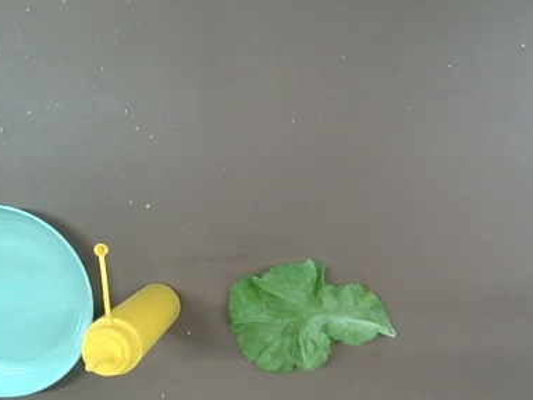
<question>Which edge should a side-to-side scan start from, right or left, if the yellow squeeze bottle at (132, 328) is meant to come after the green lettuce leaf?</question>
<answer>right</answer>
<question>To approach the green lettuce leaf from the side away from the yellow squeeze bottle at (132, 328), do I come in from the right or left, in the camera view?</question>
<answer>right</answer>
